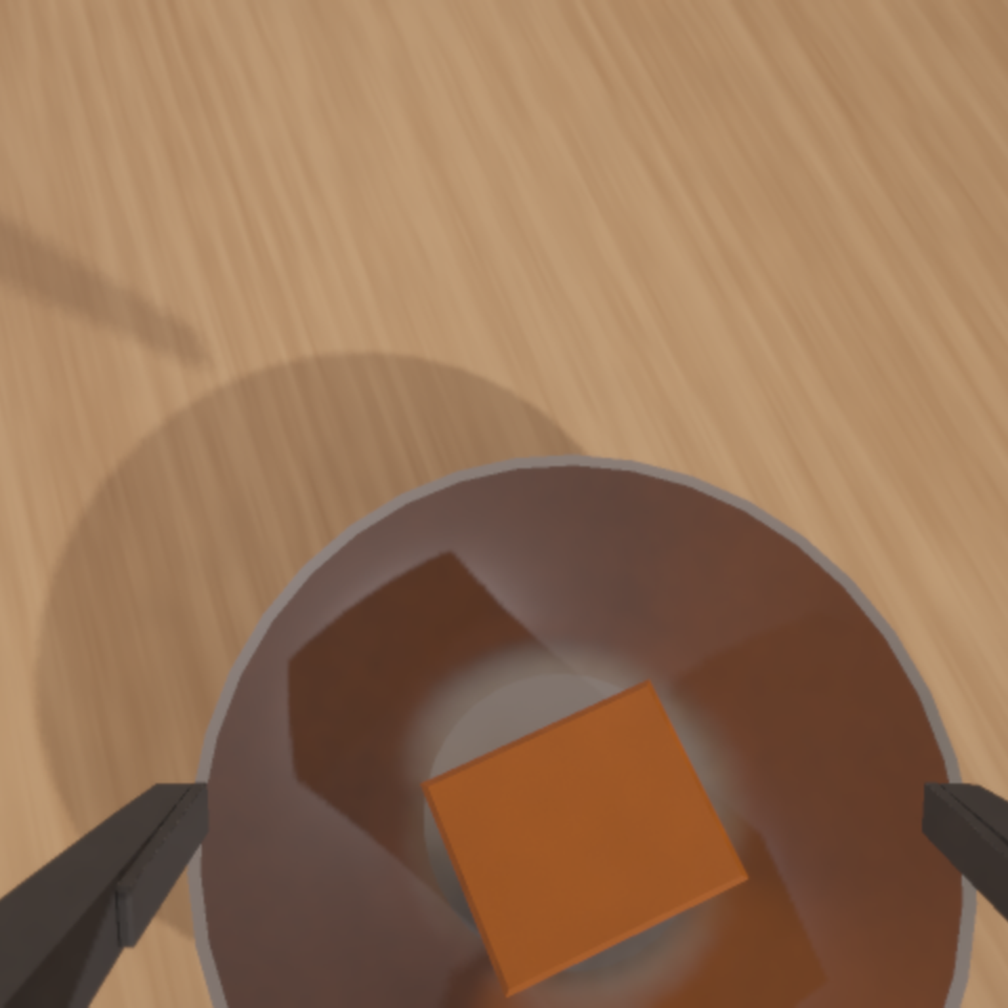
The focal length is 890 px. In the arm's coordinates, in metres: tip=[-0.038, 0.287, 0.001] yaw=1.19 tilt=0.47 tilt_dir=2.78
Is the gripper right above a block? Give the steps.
Block: at (580, 836)
Where the gripper would land: (546, 808)
Offset right in the picture ~ 0.007 m
Offset up in the picture ~ -0.006 m
Picture right, in the arm's axes = (cos(yaw), sin(yaw)) = (cos(1.19), sin(1.19)) = (0.372, 0.928)
Picture up, in the arm's axes = (-sin(yaw), cos(yaw)) = (-0.928, 0.372)
Move = offset right * picture right + offset up * picture up = 0.007 * (0.372, 0.928) + (-0.006) * (-0.928, 0.372) = (0.008, 0.004) m
New position = tip + move = (-0.038, 0.287) + (0.008, 0.004) = (-0.030, 0.291) m
Distance to move = sqrt(0.008**2 + 0.004**2) = 0.009 m
Lined up (within 0.02 m)? 0.009 < 0.02, so yes
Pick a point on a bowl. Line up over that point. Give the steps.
Bowl: at (521, 647)
Where the gripper would land: (546, 808)
Offset right in the picture ~ -0.004 m
Offset up in the picture ~ 0.045 m
Picture right, in the arm's axes = (cos(yaw), sin(yaw)) = (cos(1.19), sin(1.19)) = (0.372, 0.928)
Picture up, in the arm's axes = (-sin(yaw), cos(yaw)) = (-0.928, 0.372)
Move = offset right * picture right + offset up * picture up = -0.004 * (0.372, 0.928) + 0.045 * (-0.928, 0.372) = (-0.043, 0.013) m
New position = tip + move = (-0.038, 0.287) + (-0.043, 0.013) = (-0.081, 0.300) m
Distance to move = sqrt((-0.043)**2 + 0.013**2) = 0.045 m
Lined up before the move (within 0.02 m)? 0.045 >= 0.02, so no
